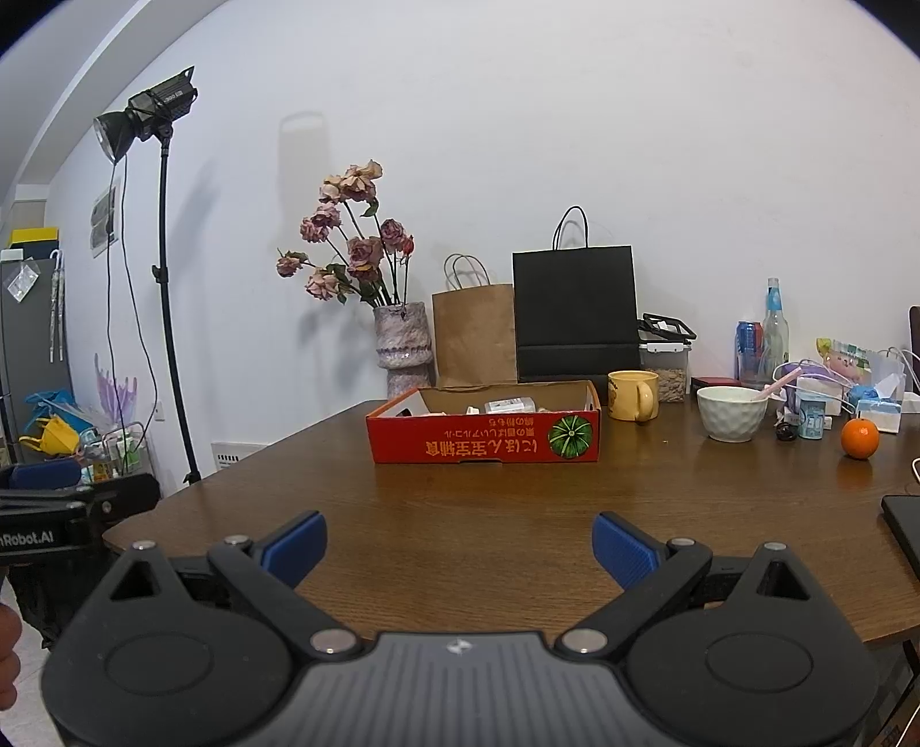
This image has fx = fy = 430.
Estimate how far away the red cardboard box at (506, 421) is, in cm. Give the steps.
Actual size ≈ 32.1 cm
Opposite edges: (366, 422), (598, 421)
Size in the image = √((598 - 366)² + (422 - 421)²) = 232 px
Distance from the camera = focal length · actual size / size in the image = 430 · 32.1 / 232 = 59.5 cm
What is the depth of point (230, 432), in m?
1.394
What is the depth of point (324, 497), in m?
0.513
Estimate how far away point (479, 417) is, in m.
0.565
